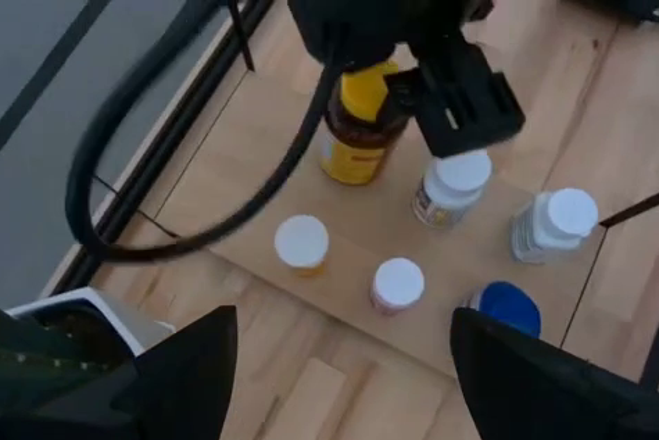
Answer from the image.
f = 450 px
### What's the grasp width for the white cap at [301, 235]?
The white cap at [301, 235] is roughly 0.044 m across.

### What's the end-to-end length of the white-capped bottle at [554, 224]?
In the real world, the longest dimension of the white-capped bottle at [554, 224] is about 0.081 m.

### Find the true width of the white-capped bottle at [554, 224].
The real-world width of the white-capped bottle at [554, 224] is close to 0.051 m.

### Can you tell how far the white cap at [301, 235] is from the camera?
The white cap at [301, 235] sits 0.374 m from the camera.

